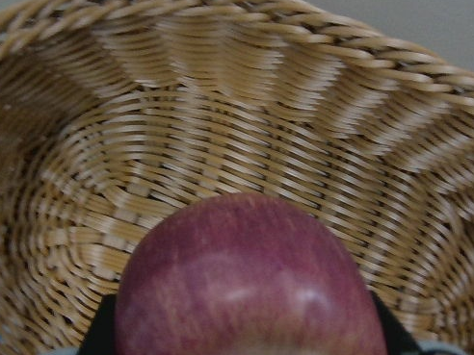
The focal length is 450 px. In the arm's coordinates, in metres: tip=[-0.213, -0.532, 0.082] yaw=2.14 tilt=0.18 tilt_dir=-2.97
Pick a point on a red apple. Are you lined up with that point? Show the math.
Red apple: pixel (239, 290)
Spot straight below the gripper: (237, 310)
Gap right in the picture ~ -0.003 m
Gap up in the picture ~ 0.016 m
Picture right, in the arm's axes = (cos(yaw), sin(yaw)) = (cos(2.14), sin(2.14)) = (-0.539, 0.842)
Picture up, in the arm's axes = (-sin(yaw), cos(yaw)) = (-0.842, -0.539)
Move = gap right * picture right + gap up * picture up = -0.003 * (-0.539, 0.842) + 0.016 * (-0.842, -0.539) = (-0.012, -0.011) m
Goal = tip + move = (-0.213, -0.532) + (-0.012, -0.011) = (-0.225, -0.543) m
Length of the move = sqrt((-0.012)**2 + (-0.011)**2) = 0.016 m
Lined up (within 0.02 m)? 0.016 < 0.02, so yes
